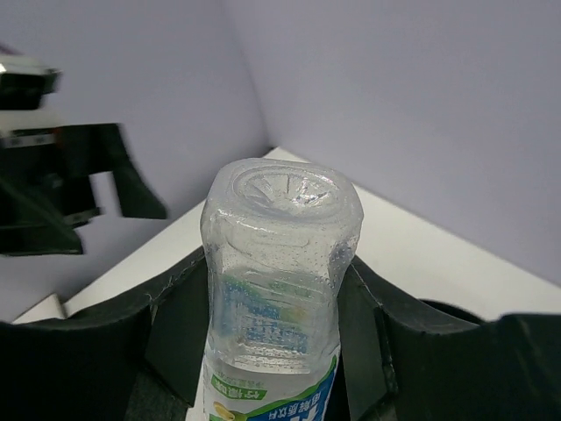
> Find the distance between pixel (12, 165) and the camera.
30.8 cm.
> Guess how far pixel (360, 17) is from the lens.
55.1 cm.
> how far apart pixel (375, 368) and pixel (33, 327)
6.4 cm.
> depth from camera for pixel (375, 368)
7.5 cm.
